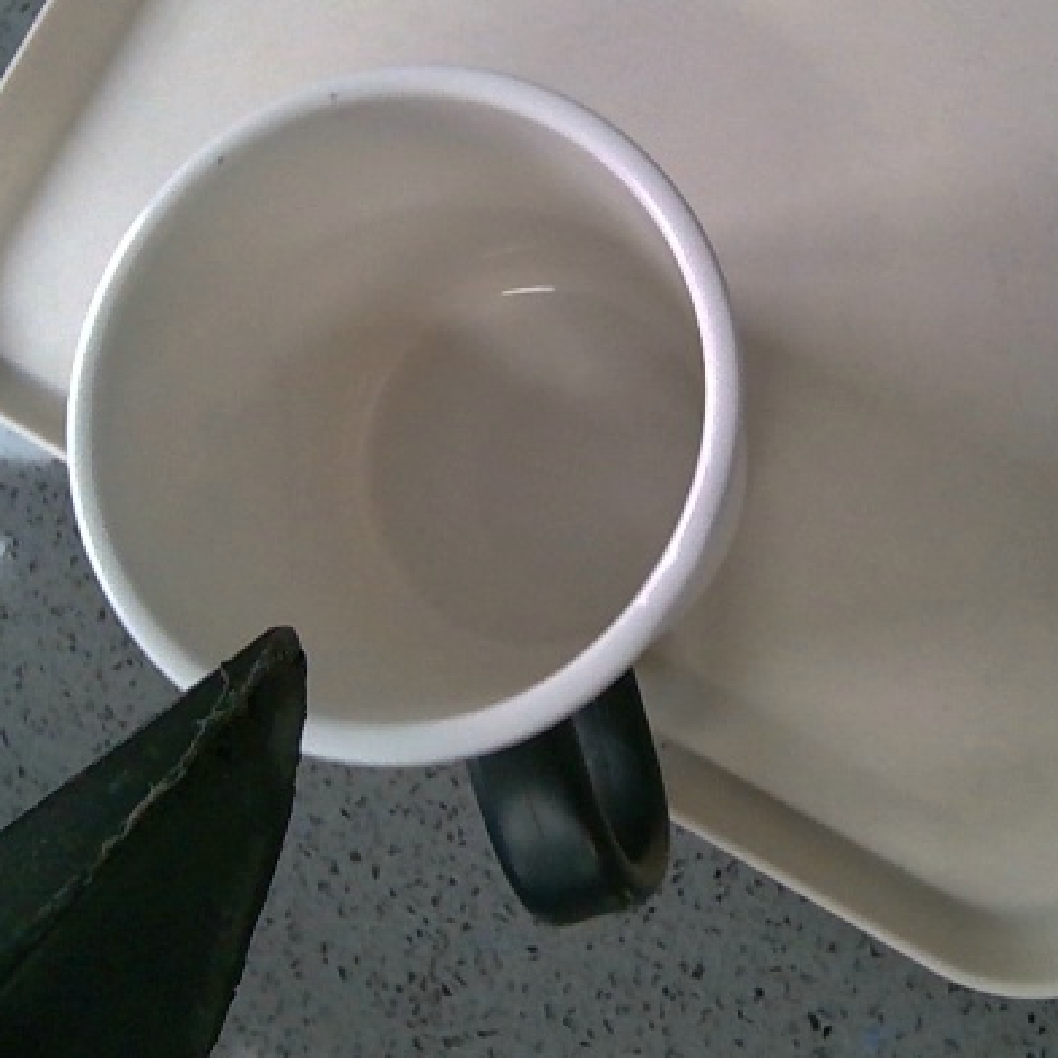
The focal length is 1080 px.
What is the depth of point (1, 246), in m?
0.254
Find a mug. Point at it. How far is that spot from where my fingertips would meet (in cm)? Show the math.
Where the fingertips would meet: at (747, 665), depth ≈ 10.0 cm
Mug: at (407, 370), depth ≈ 23.2 cm
Forward = object depth - fingertip depth = 23.2 - 10.0 = 13.2 cm
Right of the fingertips ≈ -6.3 cm
Down from the fingertips ≈ -3.4 cm
Straight-line distance = √(forward² + right² + down²) = √(13.2² + (-6.3)² + (-3.4)²) = 15.0 cm
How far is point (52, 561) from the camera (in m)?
0.241
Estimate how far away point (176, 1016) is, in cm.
7.8
